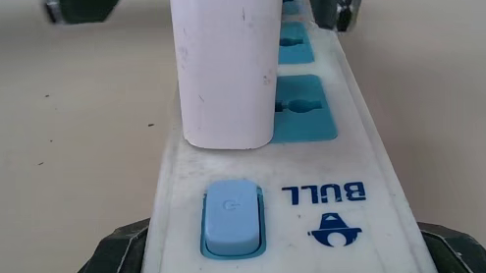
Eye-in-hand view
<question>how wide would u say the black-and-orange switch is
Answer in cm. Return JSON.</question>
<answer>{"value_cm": null}</answer>
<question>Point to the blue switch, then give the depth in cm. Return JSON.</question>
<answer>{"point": [229, 217], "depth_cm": 7.6}</answer>
